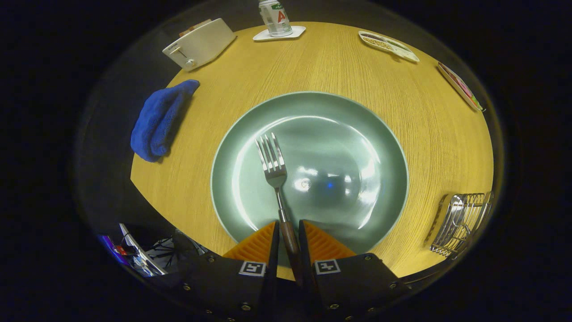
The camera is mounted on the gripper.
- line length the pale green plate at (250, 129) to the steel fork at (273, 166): 5.6 cm
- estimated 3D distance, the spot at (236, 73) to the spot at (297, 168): 24.4 cm
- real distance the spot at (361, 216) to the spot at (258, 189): 11.9 cm
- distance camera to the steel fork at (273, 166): 15.4 cm
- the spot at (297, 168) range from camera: 15.3 cm
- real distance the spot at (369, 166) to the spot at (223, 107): 22.7 cm
